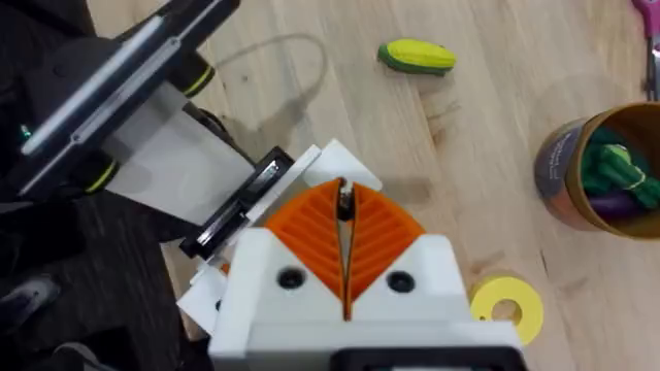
Q1. How far is the bucket at (596, 169) from me, looking through this camera?
A1. About 39.7 centimeters.

Q2. Can you estimate how far point (306, 187) is from the bucket at (596, 169)?
A2. About 31.9 centimeters.

Q3. Is point (537, 82) more than 100 centimeters from where the picture was taken? Write 1 for yes and 0 for no.
A3. 0

Q4. Given point (306, 187) and point (597, 313), return the one closer to the camera.
A4. Point (306, 187).

Q5. What's the range from the camera to point (139, 278)?
A5. About 129.0 centimeters.

Q6. How far off is point (597, 313) from point (139, 278)?
A6. About 130.0 centimeters.

